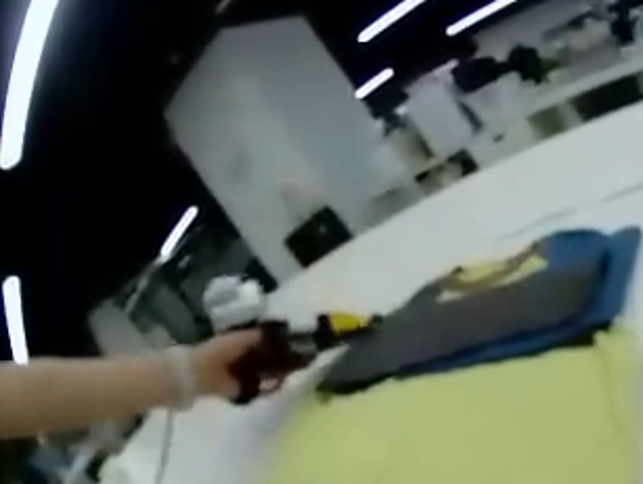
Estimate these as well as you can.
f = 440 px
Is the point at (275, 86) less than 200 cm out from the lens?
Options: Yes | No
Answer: No
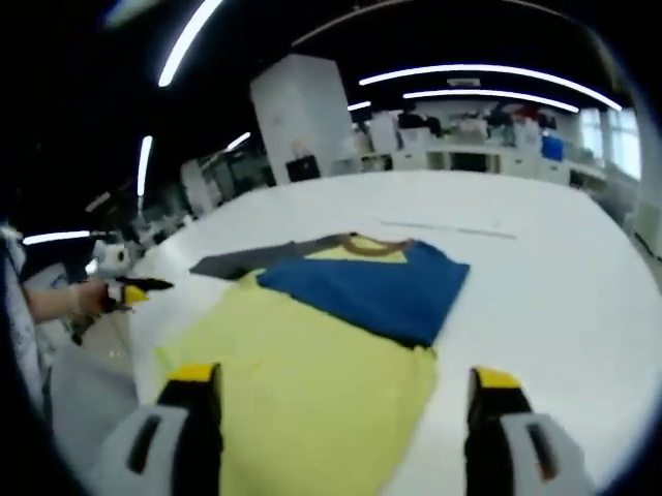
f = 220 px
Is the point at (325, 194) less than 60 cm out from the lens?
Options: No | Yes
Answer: No
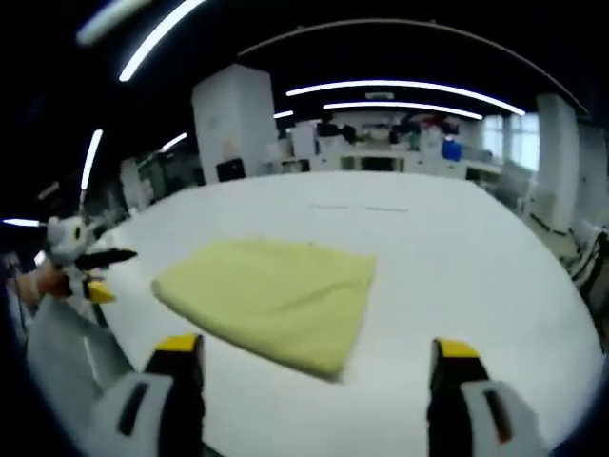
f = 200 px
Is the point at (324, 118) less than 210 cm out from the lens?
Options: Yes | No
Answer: No
